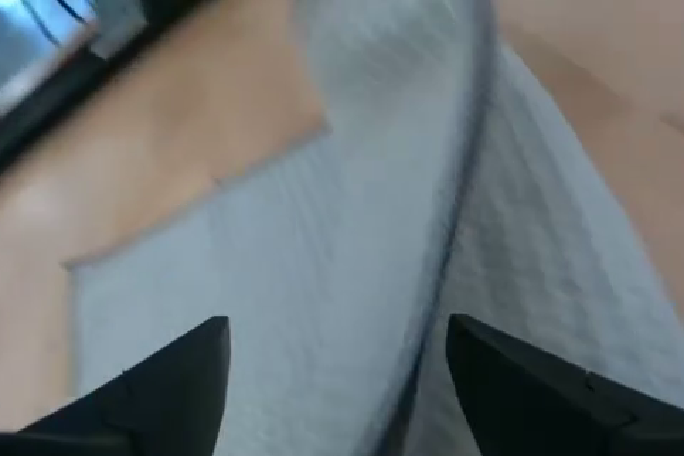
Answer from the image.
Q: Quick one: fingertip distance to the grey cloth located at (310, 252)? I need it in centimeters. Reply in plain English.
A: The gap is 8.9 cm.
